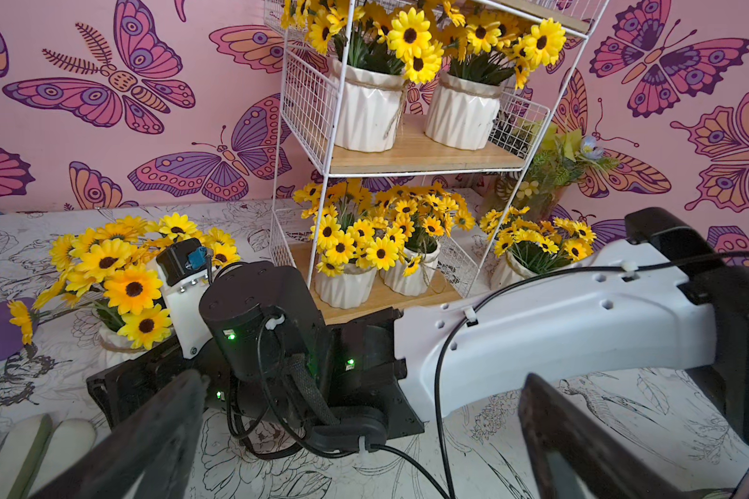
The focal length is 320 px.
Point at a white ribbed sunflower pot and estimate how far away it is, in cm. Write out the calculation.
Location: (463, 113)
Edge pixels: (430, 104), (493, 121)
Size in pixels = √((493 - 430)² + (121 - 104)²) = 65 px
Physical size ≈ 8.5 cm
Depth = focal length × physical size / size in pixels = 320 × 8.5 / 65 = 41.8 cm
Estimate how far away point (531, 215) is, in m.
0.728
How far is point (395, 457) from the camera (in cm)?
34.4
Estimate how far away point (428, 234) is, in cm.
46.1
